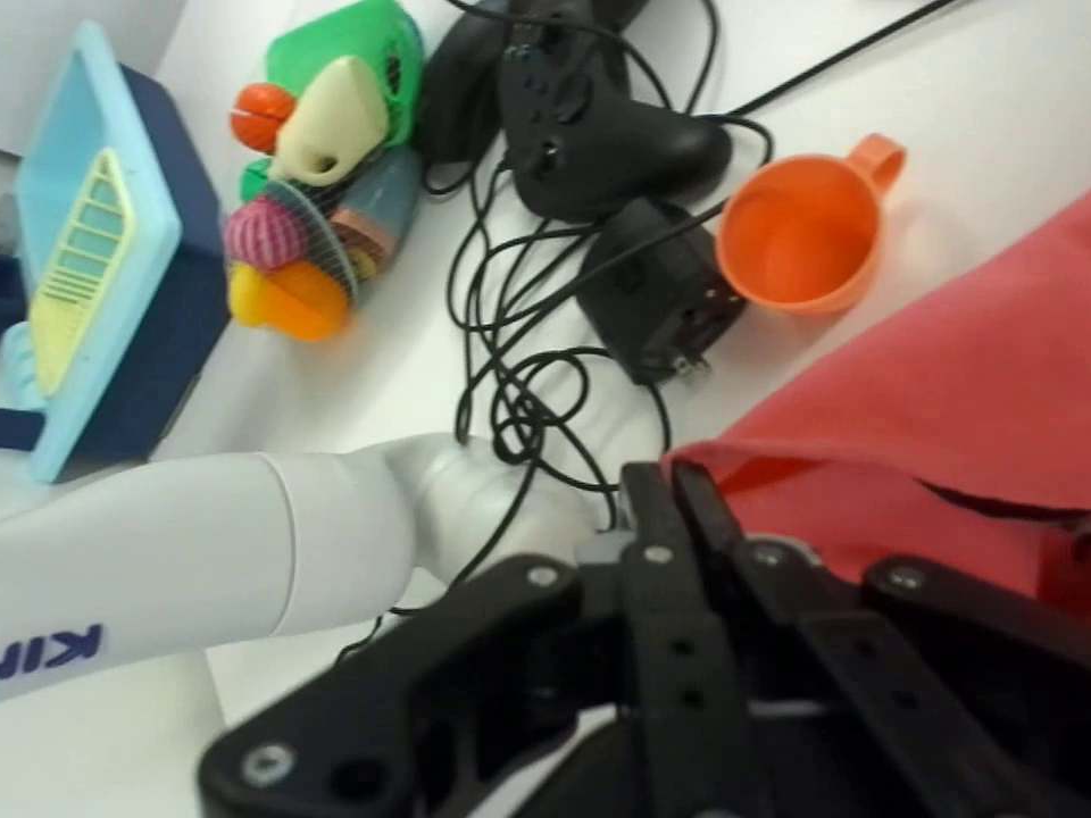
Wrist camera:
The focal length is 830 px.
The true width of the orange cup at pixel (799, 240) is 2.2 in.
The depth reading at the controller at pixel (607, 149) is 15.1 in.
